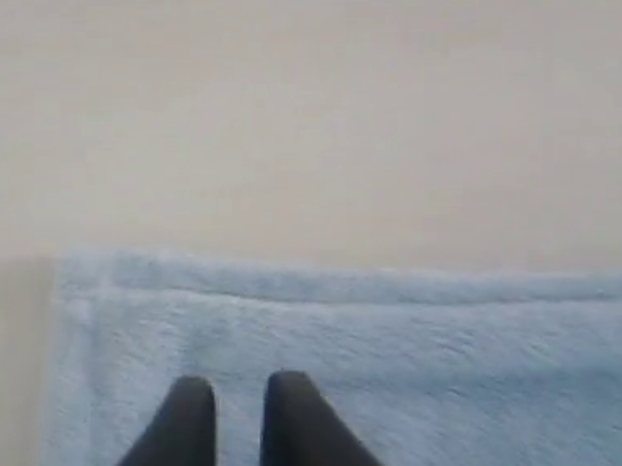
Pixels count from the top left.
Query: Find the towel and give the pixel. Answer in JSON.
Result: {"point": [502, 374]}
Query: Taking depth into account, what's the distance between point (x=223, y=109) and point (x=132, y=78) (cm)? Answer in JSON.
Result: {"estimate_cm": 4.1}
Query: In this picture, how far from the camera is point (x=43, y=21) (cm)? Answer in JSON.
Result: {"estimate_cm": 34.2}
